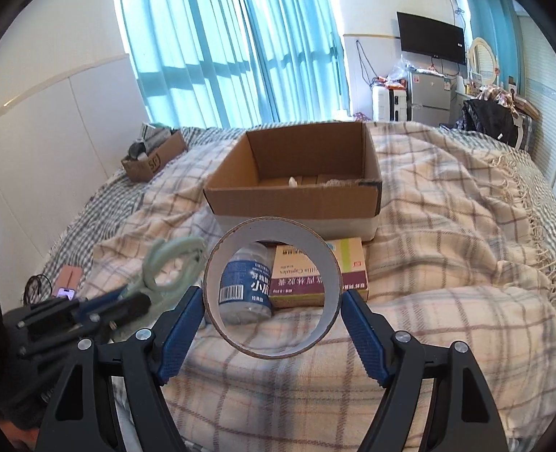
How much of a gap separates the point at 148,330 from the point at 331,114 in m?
2.538

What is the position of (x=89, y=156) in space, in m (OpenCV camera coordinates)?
(-0.682, -0.260, 0.567)

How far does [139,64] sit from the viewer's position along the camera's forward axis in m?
0.722

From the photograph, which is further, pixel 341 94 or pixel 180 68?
pixel 341 94

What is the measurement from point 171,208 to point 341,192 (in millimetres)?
348

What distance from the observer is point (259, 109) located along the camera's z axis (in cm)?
218.9

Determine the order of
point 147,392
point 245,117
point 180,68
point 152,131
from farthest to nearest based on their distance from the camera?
point 245,117 → point 180,68 → point 152,131 → point 147,392

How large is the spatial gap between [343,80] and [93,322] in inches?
98.58

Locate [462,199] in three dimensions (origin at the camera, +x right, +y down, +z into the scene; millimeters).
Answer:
(312, -46, 279)

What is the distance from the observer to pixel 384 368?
0.059 m

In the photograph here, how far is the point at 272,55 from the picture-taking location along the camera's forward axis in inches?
72.53

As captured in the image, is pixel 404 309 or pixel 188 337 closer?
pixel 188 337

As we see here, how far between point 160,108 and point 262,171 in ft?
3.049

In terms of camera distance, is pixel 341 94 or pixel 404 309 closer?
pixel 404 309

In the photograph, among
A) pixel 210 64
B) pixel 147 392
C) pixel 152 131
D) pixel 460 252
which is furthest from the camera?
pixel 210 64

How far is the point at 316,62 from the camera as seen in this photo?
1.829 metres

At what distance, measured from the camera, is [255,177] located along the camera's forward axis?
433 millimetres

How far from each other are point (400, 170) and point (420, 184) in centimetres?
4.5

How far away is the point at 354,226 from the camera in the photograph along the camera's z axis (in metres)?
0.258

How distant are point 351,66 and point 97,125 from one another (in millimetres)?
2160

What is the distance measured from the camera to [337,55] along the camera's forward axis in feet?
5.643

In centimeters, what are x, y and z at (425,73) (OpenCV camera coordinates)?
(124.8, -129.3, 123.4)

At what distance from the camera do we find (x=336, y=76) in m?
1.888
